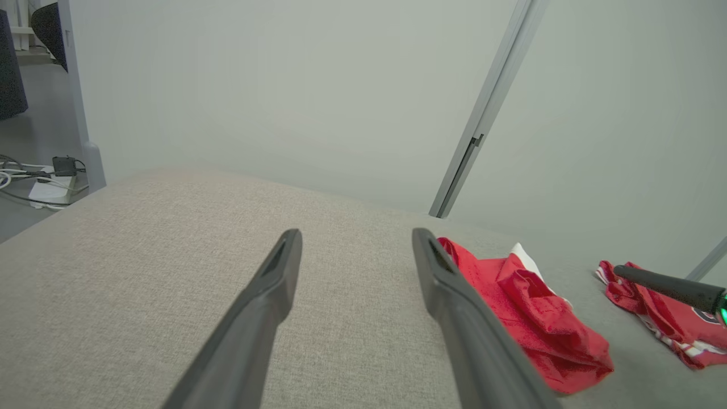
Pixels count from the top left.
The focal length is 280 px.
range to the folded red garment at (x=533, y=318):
9 in
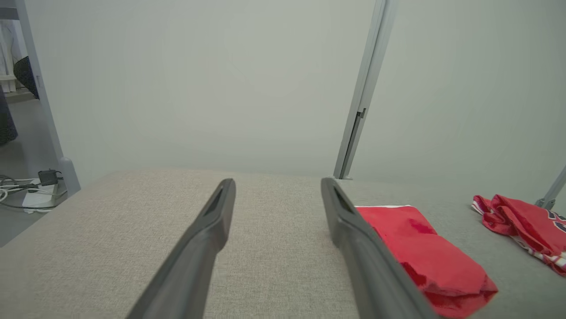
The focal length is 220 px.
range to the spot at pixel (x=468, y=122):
31 in
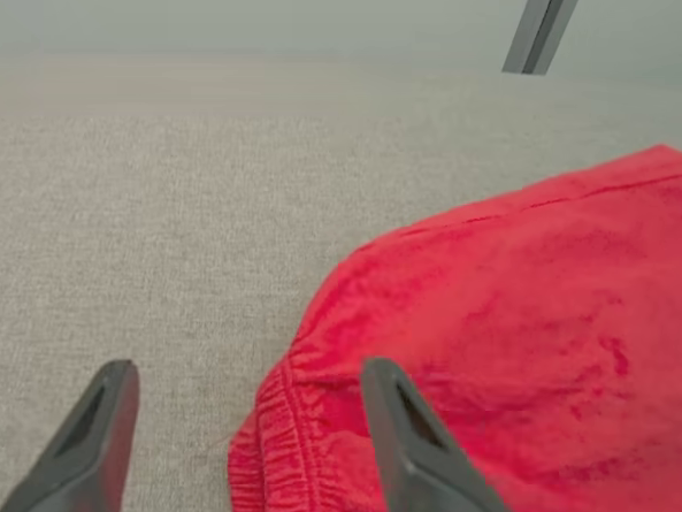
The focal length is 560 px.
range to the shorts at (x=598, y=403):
8 in
